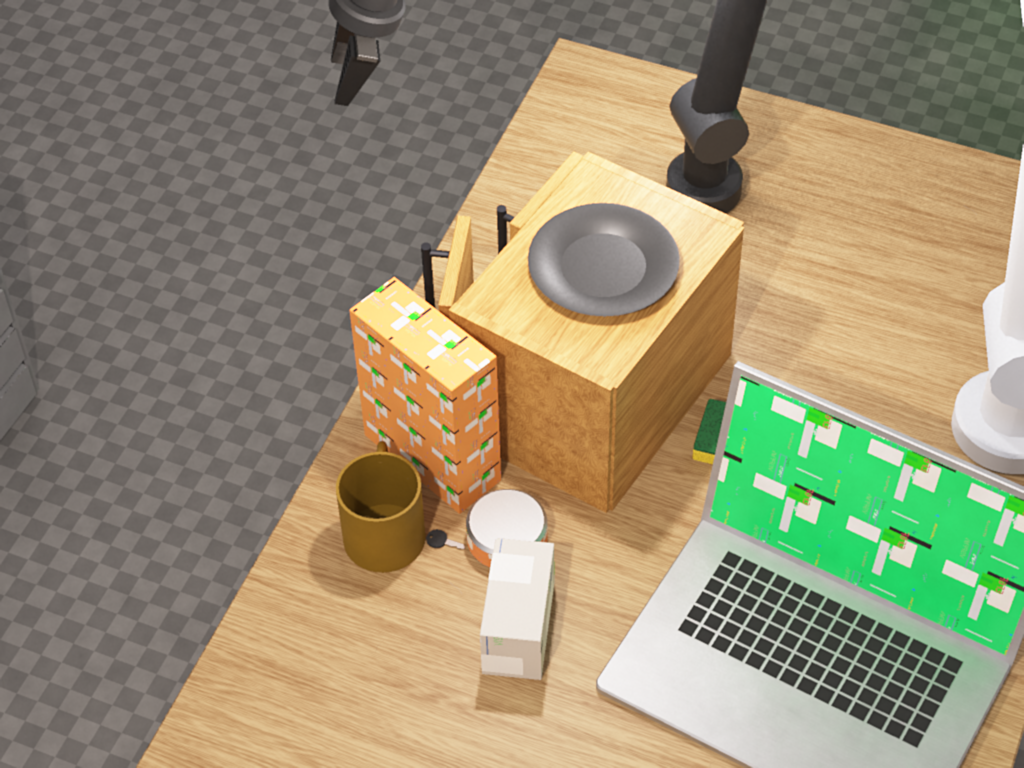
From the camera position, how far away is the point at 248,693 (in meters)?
2.089

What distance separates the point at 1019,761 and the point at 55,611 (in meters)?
1.447

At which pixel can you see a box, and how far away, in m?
(428, 393), 2.096 m

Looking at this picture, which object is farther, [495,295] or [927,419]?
[927,419]

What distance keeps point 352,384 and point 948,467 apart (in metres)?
1.608

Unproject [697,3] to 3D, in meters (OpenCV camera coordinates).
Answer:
(0.356, -0.729, 4.004)

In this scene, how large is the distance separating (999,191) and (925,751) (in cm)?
77.5

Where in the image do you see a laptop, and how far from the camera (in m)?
(831, 595), 2.134 m

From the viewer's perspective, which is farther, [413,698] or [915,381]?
[915,381]

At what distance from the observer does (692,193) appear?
8.053ft

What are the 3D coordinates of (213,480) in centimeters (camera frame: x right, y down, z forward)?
(-47.5, 15.4, 332.6)

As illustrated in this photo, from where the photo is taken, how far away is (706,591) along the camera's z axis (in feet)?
7.019

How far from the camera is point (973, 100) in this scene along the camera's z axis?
3.827 meters

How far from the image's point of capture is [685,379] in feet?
7.343

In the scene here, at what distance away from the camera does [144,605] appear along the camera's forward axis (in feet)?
10.442

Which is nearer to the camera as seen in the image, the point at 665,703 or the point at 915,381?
the point at 665,703

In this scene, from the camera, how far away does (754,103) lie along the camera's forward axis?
2.596 metres

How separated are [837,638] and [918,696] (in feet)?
0.326

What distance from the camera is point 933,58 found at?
12.788 feet
